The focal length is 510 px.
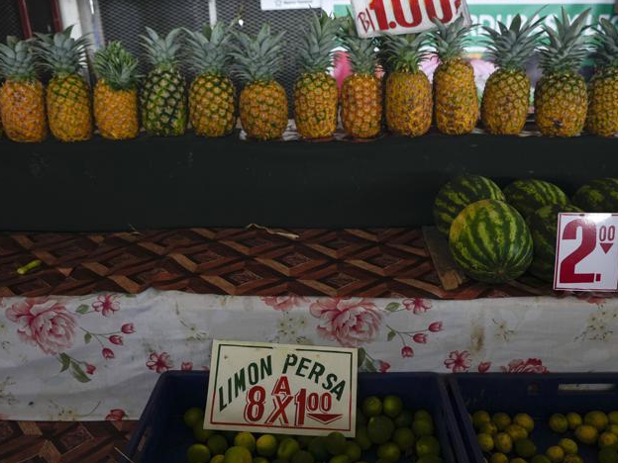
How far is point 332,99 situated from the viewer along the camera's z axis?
7.04 ft

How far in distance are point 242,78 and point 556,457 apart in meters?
1.83

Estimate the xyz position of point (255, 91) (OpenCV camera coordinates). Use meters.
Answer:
(-0.22, -0.58, 2.12)

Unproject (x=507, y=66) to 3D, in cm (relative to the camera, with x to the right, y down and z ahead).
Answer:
(83, -69, 215)

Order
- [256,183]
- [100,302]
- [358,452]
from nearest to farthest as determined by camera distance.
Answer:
[358,452] → [100,302] → [256,183]

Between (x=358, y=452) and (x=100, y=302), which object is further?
(x=100, y=302)

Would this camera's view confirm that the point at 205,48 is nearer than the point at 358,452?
No

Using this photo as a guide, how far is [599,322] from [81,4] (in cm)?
561

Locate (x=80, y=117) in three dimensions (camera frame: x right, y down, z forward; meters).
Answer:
(-0.97, -0.49, 2.18)

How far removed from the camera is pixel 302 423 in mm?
1635

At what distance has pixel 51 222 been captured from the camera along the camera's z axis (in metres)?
2.43

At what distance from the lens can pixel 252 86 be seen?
6.97 feet

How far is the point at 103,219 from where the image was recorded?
2409 millimetres

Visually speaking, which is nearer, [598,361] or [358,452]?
[358,452]

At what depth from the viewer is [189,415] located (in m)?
1.69

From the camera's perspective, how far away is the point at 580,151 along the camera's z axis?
7.21ft

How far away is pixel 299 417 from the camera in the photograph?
164 centimetres

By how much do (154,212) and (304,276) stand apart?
0.86 metres

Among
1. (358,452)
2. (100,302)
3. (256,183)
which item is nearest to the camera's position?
(358,452)

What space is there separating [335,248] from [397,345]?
0.52 m

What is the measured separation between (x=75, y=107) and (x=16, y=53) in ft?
0.98

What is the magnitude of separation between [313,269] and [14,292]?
112 cm

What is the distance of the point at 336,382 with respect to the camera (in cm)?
165
